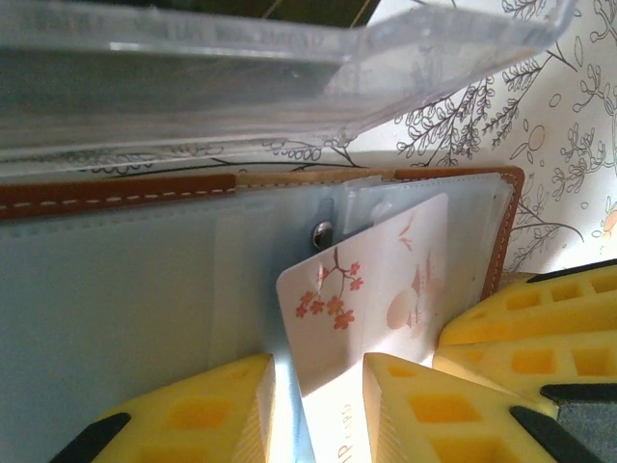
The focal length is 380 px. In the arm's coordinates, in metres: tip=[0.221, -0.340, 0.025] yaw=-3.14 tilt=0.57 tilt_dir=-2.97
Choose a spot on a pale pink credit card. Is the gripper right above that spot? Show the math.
Pale pink credit card: pixel (364, 296)
Going straight down, the gripper lands at: (319, 369)
Gap right in the image ≈ 0.013 m
Gap up in the image ≈ 0.018 m
Image right, in the arm's axes = (cos(yaw), sin(yaw)) = (cos(-3.14), sin(-3.14)) = (-1.000, -0.002)
Image up, in the arm's axes = (-sin(yaw), cos(yaw)) = (0.002, -1.000)
Move = gap right · image right + gap up · image up = 0.013 · (-1.000, -0.002) + 0.018 · (0.002, -1.000) = (-0.013, -0.018) m
Goal = tip + move = (0.221, -0.340) + (-0.013, -0.018) = (0.208, -0.358) m
Length of the move = √((-0.013)² + (-0.018)²) = 0.022 m
Lined up (within 0.02 m)? 0.022 ≥ 0.02, so no
